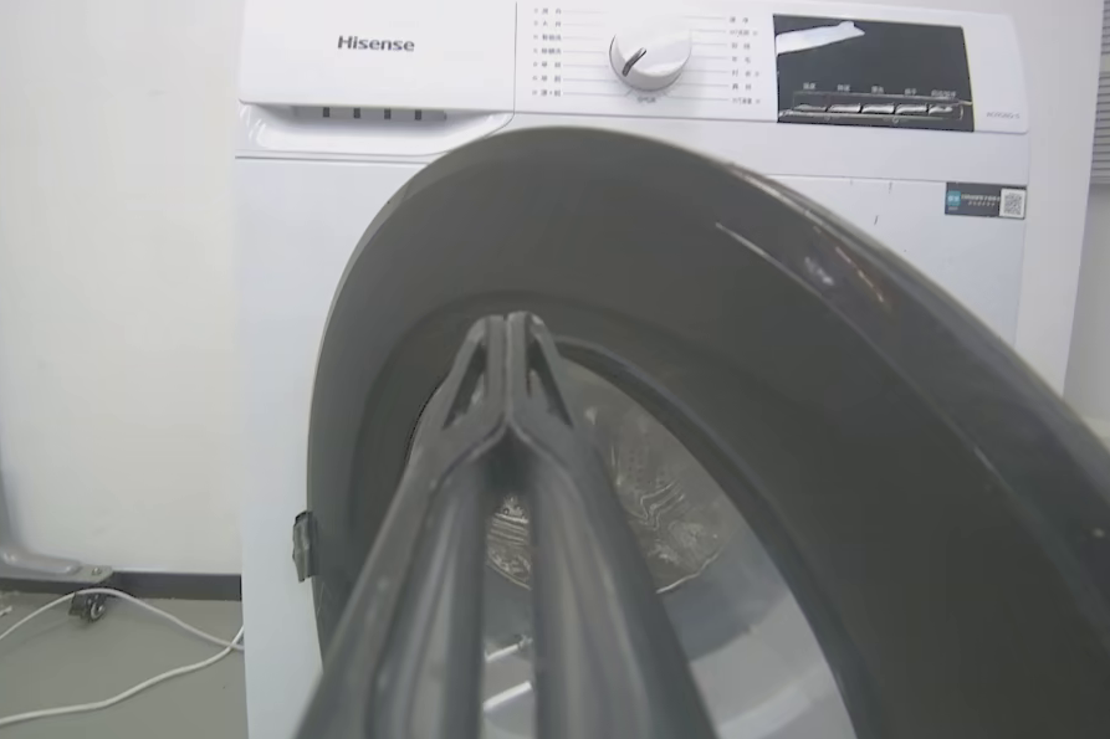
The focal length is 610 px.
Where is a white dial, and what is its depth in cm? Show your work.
Pixel: (653, 44)
Edges: (609, 55), (689, 55)
Size in pixels = 689 - 609 = 80 px
Real size ≈ 5.8 cm
Distance from the camera = focal length · real size / size in pixels = 610 · 5.8 / 80 = 44.2 cm
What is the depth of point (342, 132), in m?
0.442
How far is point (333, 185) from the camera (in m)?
0.443
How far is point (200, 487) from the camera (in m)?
1.085
